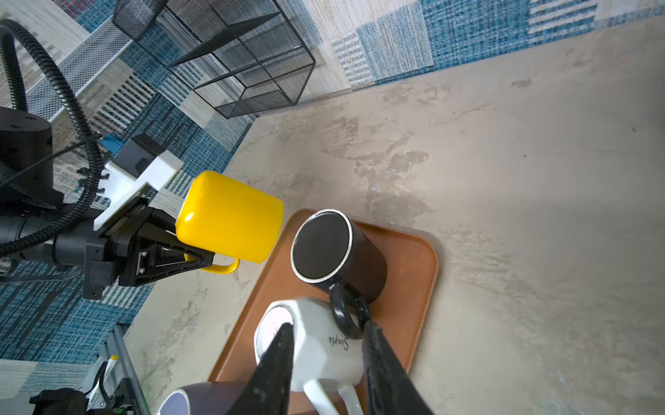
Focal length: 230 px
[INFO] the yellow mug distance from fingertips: 0.187 m
